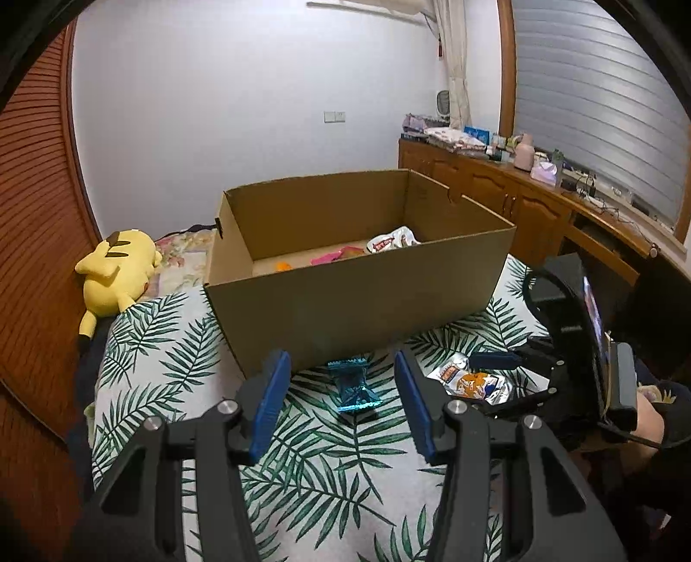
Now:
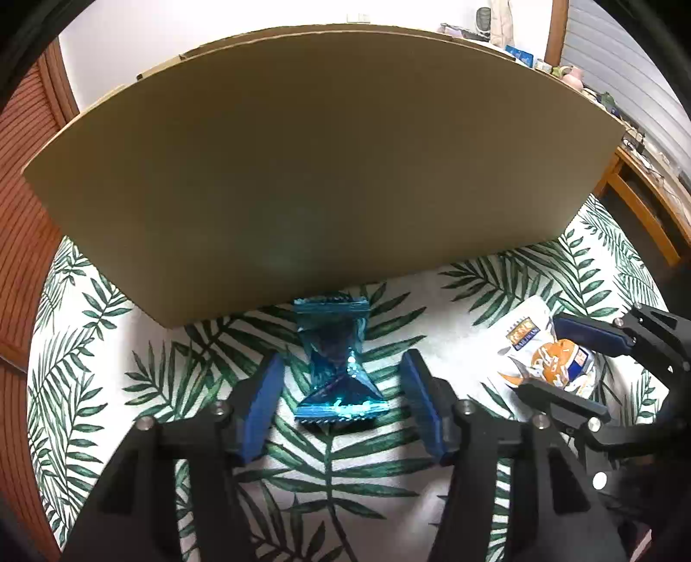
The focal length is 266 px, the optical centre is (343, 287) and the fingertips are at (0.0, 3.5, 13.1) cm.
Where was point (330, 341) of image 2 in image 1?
[350, 379]
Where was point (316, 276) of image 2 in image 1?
[338, 349]
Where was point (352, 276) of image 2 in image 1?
[355, 346]
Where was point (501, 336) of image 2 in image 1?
[438, 376]
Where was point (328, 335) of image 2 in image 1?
[348, 376]
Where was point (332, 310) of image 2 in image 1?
[348, 366]
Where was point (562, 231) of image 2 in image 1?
[487, 302]
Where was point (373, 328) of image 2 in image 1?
[370, 374]
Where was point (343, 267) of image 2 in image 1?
[348, 341]
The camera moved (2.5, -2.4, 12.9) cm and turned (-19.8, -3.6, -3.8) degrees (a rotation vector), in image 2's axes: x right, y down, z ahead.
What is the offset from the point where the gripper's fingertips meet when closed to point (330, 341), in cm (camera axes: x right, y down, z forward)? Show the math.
Match in image 1: (350, 379)
Lens distortion: too large to triangulate
Depth ≈ 12.2 cm
Right of the camera = (x − centre x) × depth ÷ focal length = (330 − 343) × 12.2 ÷ 266 = -0.6 cm
Down from the camera = (y − centre y) × depth ÷ focal length = (341 − 287) × 12.2 ÷ 266 = 2.5 cm
Offset = (right, down, depth) − fingertips = (-0.6, 2.5, 12.2) − (0.0, 3.5, 13.1) = (-0.6, -1.0, -0.9) cm
Would closing now pinch that exact spot? maybe
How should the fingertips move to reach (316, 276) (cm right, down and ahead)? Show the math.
Match in image 1: (338, 349)
Lens distortion: small
Without the rotation = (338, 349) rotated by (19.8, 3.6, 3.8) degrees = (354, 256)
Shift in x = 354 − 316 = 38 px
Pixels from centre = 354 − 343 = 11 px
Depth = (focal length × move right − pixels from centre × move ahead) ÷ shift = (266 × 2.5 − 11 × 12.9) ÷ 38 = (665 − 141.9) ÷ 38 = 523.1 ÷ 38 = 13.8 cm
Right of the camera = (x − centre x) × depth ÷ focal length = (316 − 343) × 13.8 ÷ 266 = -1.4 cm
Down from the camera = (y − centre y) × depth ÷ focal length = (276 − 287) × 13.8 ÷ 266 = -0.6 cm
Offset = (right, down, depth) − fingertips = (-1.4, -0.6, 13.8) − (0.0, 3.5, 13.1) = (-1.4, -4.1, 0.7) cm
Would closing now pinch that exact spot? no
